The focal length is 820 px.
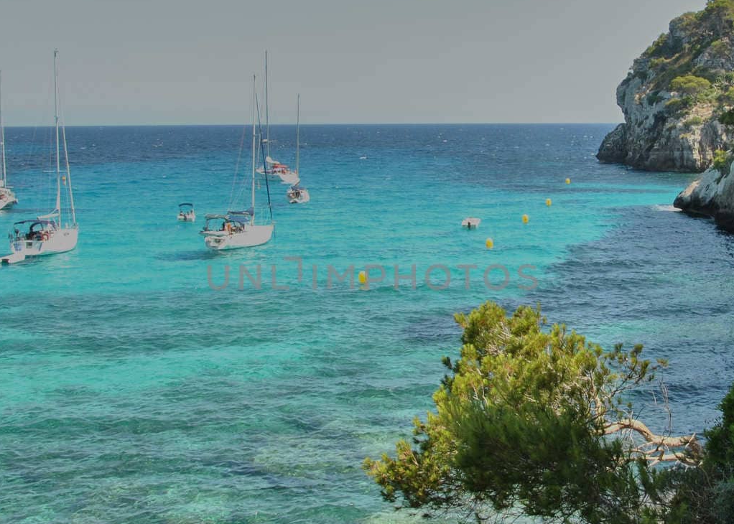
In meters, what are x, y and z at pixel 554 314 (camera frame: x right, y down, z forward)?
(8.26, 2.33, 36.10)

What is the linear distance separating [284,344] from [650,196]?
57.0m

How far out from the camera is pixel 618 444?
10.7 meters

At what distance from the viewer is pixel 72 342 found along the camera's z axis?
33.8 meters

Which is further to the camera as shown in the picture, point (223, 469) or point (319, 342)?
point (319, 342)

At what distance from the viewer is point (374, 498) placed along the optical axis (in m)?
19.7

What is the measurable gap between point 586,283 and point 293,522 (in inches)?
1080

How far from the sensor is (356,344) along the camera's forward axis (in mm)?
32738

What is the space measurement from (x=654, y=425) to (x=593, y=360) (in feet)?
41.0

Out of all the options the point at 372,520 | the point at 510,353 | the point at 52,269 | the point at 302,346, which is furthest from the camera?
the point at 52,269

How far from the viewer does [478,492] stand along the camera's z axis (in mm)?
10849

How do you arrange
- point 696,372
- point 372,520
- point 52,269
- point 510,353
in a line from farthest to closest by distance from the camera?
point 52,269
point 696,372
point 372,520
point 510,353

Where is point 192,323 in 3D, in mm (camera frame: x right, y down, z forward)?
(-7769, 2738, 36555)

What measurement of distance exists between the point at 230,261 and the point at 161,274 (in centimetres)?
510

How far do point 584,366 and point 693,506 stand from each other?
223cm

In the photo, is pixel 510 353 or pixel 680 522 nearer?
pixel 680 522

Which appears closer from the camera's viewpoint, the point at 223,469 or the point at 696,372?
the point at 223,469

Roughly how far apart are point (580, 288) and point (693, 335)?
996cm

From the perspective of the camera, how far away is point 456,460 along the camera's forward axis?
10608 mm

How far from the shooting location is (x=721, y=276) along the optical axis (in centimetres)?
4177

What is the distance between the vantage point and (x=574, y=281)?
43.2 meters

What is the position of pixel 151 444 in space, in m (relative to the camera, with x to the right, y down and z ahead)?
(-6.06, 5.16, 23.14)

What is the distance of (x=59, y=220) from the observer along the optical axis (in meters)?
56.7
